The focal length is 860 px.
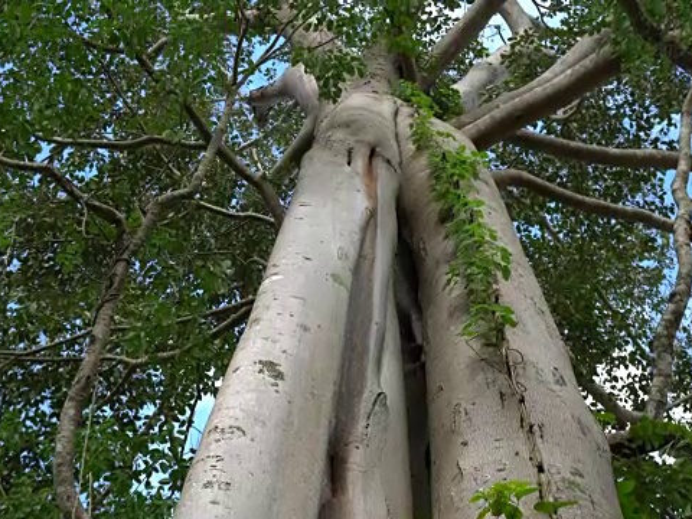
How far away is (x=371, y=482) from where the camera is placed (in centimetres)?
198

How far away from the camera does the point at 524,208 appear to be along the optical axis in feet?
20.8

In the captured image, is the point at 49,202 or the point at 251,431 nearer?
the point at 251,431

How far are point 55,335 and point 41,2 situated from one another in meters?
2.27

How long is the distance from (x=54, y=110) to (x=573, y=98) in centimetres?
256

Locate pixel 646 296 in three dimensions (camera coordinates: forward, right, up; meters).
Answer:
(6.41, 2.22, -0.27)

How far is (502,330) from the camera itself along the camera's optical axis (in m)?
2.27

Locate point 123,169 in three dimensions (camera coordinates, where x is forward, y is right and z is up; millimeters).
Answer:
(5556, -1446, 585)

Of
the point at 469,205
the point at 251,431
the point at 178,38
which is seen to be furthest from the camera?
the point at 178,38

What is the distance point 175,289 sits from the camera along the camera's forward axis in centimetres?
435

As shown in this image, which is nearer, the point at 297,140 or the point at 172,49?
the point at 172,49

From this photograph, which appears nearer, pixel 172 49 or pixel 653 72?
pixel 172 49

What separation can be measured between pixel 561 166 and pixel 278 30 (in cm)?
359

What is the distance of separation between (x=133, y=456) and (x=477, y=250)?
186cm

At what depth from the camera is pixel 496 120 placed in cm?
445

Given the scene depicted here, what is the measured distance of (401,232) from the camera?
3.40 metres

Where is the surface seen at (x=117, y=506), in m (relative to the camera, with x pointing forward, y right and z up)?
(3.28, -0.88, -0.95)

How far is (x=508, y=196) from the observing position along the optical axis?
622 centimetres

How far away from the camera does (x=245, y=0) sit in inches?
154

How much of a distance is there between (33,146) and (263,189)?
1003 millimetres

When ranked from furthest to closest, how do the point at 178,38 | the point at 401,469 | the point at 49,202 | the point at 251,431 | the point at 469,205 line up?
the point at 49,202 → the point at 178,38 → the point at 469,205 → the point at 401,469 → the point at 251,431

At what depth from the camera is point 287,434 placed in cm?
185

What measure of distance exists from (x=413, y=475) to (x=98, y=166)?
3.77m
